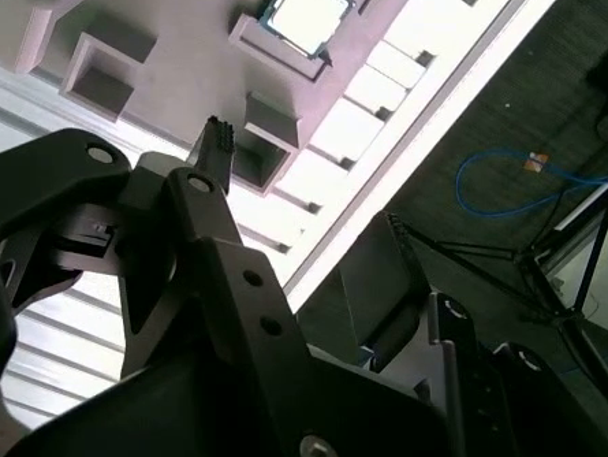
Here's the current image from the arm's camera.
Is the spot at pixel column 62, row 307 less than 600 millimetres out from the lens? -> yes
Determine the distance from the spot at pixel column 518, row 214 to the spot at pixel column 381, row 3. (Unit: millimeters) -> 1259 millimetres
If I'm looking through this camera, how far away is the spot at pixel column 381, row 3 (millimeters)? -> I'd say 295 millimetres.
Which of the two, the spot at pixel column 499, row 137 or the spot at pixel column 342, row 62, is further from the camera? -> That would be the spot at pixel column 499, row 137.
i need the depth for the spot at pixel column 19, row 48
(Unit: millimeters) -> It's about 162 millimetres away.
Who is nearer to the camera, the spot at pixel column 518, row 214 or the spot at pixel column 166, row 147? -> It looks like the spot at pixel column 166, row 147 is nearer.
